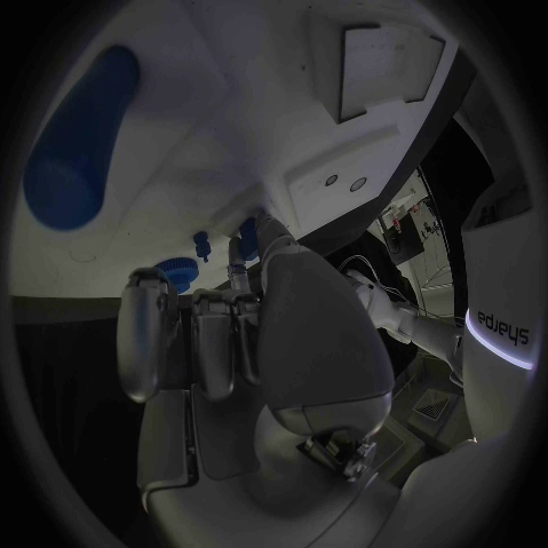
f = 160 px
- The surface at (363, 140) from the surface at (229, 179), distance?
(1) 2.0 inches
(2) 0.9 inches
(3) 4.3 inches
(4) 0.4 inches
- 3
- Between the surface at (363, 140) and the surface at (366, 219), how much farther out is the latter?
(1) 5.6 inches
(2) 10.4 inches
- 2
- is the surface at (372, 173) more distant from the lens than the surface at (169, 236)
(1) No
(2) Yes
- 2
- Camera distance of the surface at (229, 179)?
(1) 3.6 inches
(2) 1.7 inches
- 1
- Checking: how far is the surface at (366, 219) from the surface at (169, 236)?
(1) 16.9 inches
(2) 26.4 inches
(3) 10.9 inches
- 1
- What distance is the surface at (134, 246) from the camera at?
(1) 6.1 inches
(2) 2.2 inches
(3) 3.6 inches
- 3
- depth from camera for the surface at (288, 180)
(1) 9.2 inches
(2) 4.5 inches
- 2
